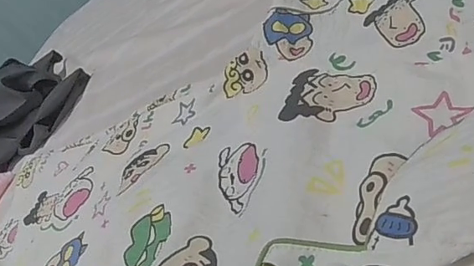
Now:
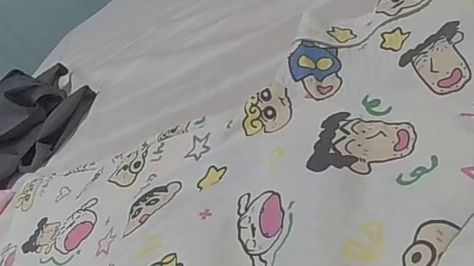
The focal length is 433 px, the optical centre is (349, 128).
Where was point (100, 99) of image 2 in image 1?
[93, 81]
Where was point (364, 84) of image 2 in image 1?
[332, 44]
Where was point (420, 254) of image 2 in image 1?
[374, 184]
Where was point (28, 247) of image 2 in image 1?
[29, 219]
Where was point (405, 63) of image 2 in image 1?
[369, 23]
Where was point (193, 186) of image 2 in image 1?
[179, 146]
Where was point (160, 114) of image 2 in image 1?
[150, 87]
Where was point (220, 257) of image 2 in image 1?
[202, 203]
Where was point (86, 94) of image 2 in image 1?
[80, 76]
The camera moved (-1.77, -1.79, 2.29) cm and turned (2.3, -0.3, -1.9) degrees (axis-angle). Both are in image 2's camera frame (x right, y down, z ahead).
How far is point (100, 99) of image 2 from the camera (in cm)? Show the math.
Same point in image 1: (93, 81)
Lens distortion: too large to triangulate
Depth ≈ 57.4 cm
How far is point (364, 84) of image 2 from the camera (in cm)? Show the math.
Same point in image 1: (332, 44)
Lens distortion: small
With the camera's turn undone = (332, 44) rotated by (-2.3, 0.3, 1.9) degrees = (337, 61)
Shift in x = 337 − 364 = -27 px
Pixels from centre = 337 − 349 = -12 px
Depth = (focal length × move right − pixels from centre × move ahead) / shift = (433 × (-1.77) − (-12) × 2.29) / (-27) = (-766.41 − (-27.48)) / (-27) = -738.93 / (-27) = 27.4 cm
